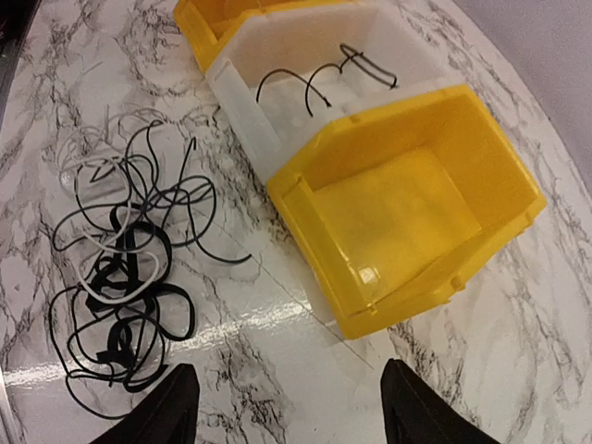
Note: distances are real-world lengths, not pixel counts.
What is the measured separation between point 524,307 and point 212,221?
0.296m

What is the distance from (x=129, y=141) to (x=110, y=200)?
0.057 metres

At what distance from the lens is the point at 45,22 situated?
0.310 m

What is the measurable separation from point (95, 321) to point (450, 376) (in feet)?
0.908

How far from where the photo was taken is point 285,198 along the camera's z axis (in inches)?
8.27

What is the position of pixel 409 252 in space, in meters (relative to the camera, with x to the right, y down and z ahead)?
(0.097, 0.027, 0.242)

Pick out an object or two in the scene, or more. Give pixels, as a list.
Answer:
- tangled cables [125,277]

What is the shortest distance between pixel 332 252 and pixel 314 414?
116mm

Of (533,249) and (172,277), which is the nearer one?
(172,277)

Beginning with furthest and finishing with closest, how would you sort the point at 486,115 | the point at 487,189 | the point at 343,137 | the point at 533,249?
the point at 533,249 > the point at 487,189 > the point at 486,115 > the point at 343,137

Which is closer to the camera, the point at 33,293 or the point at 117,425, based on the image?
the point at 117,425

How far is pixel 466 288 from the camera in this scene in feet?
0.789

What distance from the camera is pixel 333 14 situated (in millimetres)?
238

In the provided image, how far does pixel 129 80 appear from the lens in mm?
277

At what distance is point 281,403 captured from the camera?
19.5cm

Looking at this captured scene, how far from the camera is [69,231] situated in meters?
0.217

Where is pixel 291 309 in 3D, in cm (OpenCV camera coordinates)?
(0.3, 6.3, 22.0)

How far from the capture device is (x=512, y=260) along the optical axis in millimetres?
256
